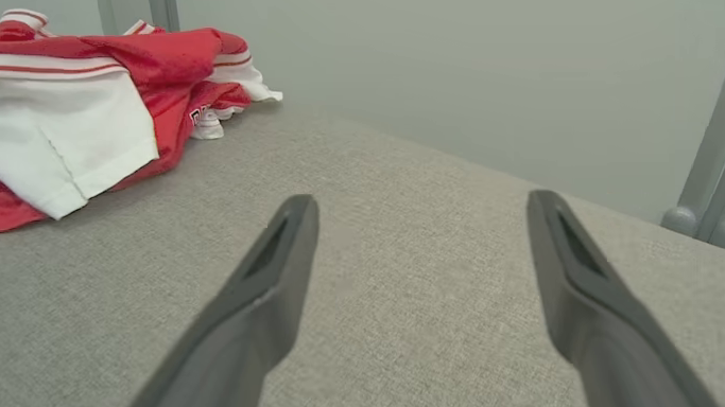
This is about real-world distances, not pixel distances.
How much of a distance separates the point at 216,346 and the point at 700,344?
11.58 inches

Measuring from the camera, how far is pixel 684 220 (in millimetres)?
660

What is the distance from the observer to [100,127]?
382 millimetres

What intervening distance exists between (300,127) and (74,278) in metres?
0.252

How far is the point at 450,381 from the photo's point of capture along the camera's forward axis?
0.842 ft

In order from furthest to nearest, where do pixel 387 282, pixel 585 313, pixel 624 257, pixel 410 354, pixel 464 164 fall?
1. pixel 464 164
2. pixel 624 257
3. pixel 387 282
4. pixel 410 354
5. pixel 585 313

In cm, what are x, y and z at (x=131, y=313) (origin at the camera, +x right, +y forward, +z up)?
(-12.3, 29.5, -5.9)

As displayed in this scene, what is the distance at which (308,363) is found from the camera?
0.872 feet

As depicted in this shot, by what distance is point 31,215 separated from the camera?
1.162ft

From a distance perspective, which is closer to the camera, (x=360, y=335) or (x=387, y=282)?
(x=360, y=335)

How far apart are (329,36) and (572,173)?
45.0cm

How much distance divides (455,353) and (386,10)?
0.636 metres

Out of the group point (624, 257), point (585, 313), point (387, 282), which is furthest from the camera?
point (624, 257)

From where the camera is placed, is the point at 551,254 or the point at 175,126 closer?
the point at 551,254

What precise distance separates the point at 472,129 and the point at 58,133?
0.568m

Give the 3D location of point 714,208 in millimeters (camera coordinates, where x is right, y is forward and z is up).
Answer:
(457, 644, -8)

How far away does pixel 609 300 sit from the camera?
3.07 inches

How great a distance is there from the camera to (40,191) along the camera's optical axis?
34.9 cm

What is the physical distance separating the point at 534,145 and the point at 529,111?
0.052 metres

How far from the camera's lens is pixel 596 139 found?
0.687 metres

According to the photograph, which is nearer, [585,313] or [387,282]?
[585,313]

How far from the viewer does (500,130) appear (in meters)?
0.763

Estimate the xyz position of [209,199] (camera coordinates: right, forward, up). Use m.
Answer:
(-0.108, 0.385, 0.003)
